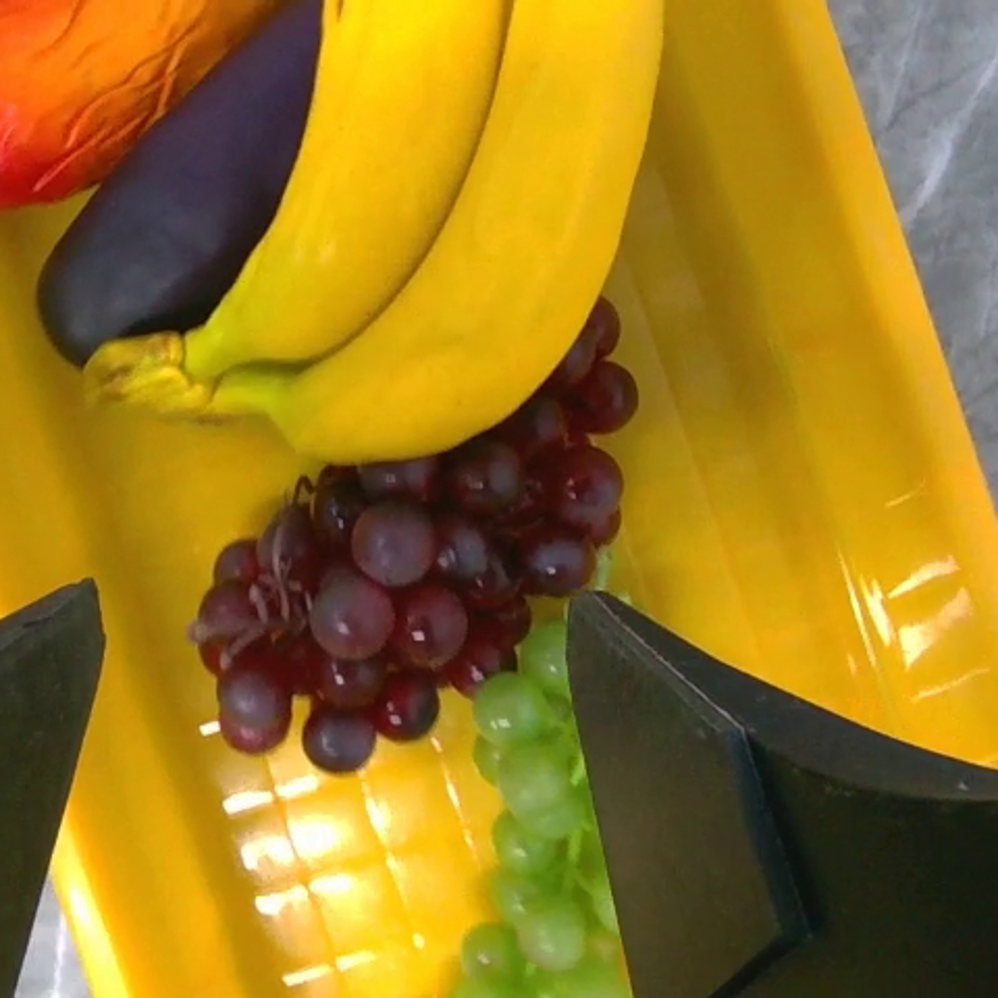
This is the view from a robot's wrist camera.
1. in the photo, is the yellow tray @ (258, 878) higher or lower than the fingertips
lower
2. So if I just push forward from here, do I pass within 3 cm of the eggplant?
no
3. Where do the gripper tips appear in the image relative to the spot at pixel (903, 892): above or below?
above
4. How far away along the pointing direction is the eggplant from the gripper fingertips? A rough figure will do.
12 cm
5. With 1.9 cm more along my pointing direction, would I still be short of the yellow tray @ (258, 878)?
no
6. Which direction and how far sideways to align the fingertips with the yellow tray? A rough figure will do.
3 cm to the left
